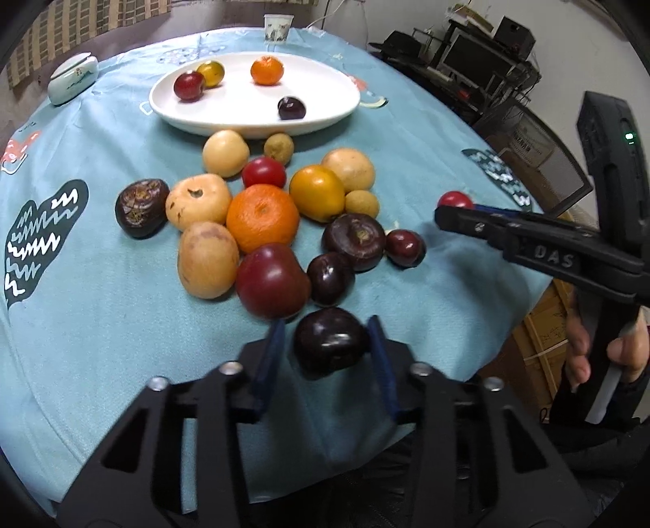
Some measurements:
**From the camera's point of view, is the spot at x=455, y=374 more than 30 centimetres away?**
No.

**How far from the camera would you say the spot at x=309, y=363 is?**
The depth is 10.7 centimetres.

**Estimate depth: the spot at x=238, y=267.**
I'd say 12.7 centimetres.

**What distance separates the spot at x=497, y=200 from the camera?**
I'd say 26.0 centimetres.

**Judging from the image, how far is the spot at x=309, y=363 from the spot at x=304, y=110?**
approx 23.3 centimetres

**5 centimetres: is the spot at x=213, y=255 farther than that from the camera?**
Yes.

